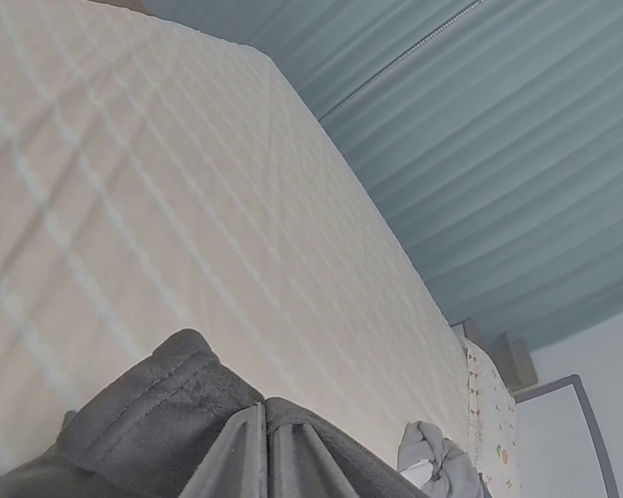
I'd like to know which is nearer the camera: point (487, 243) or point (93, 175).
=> Point (93, 175)
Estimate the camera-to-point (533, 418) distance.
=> Approximately 4.2 ft
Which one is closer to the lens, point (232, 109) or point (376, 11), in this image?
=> Point (232, 109)
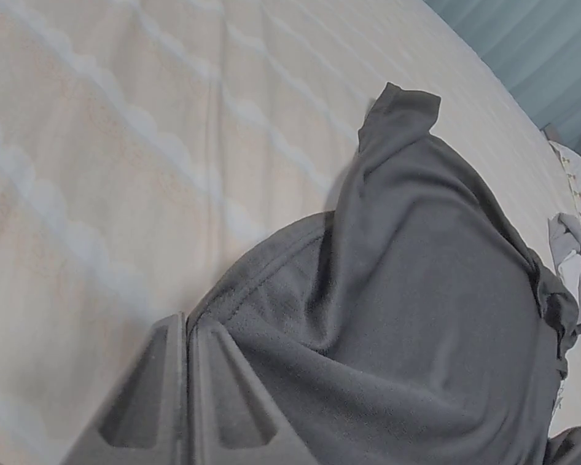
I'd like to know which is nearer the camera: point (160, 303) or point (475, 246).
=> Point (160, 303)
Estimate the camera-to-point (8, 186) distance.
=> Approximately 0.3 ft
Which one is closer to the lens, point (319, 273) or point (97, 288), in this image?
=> Point (97, 288)
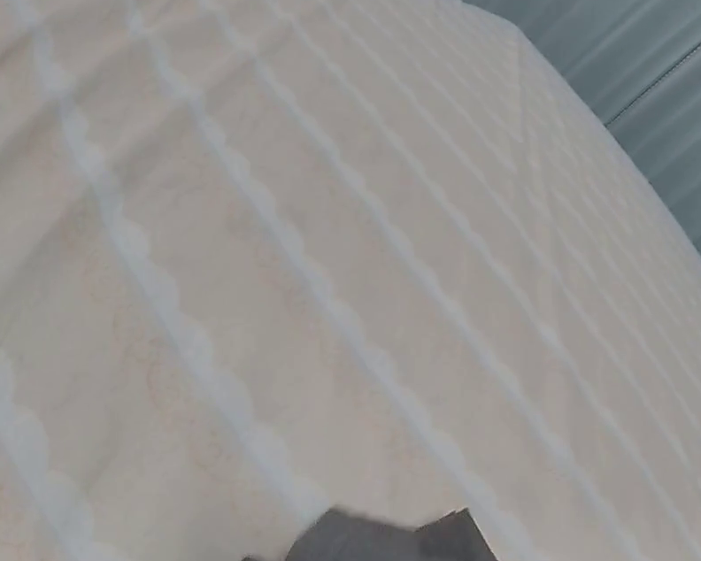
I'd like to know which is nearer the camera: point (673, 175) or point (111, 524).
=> Point (111, 524)
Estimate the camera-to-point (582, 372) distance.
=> Approximately 1.0 ft
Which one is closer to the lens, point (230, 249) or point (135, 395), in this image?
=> Point (135, 395)
